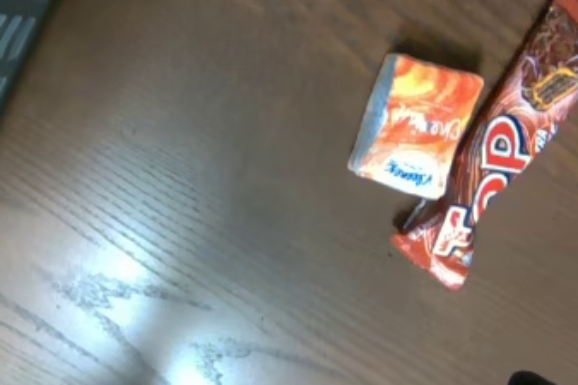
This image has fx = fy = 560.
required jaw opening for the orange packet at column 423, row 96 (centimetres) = 5
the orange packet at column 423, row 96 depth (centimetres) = 31
